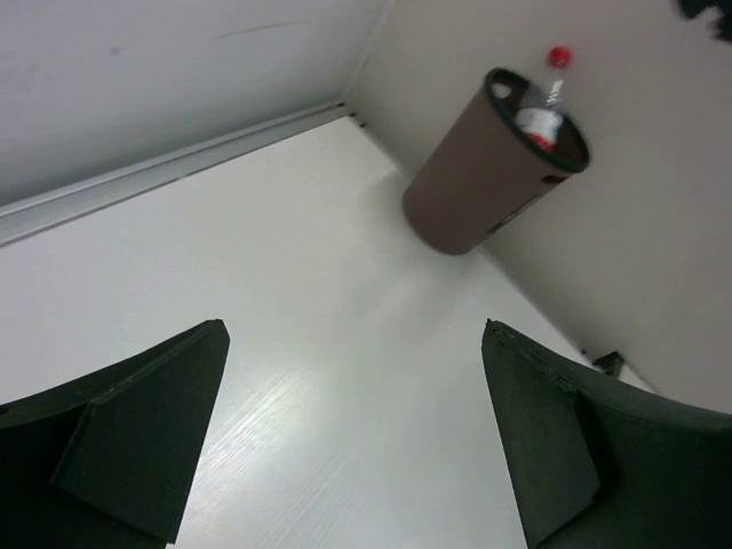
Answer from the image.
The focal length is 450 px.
the surface at (279, 388) depth estimate (centimetres): 49.4
farther one between the surface at (548, 387) and the surface at (281, 518): surface at (281, 518)
the surface at (365, 238) z-depth (centimetres): 68.7
camera-nearest of the surface at (442, 316) and the surface at (134, 229): surface at (134, 229)
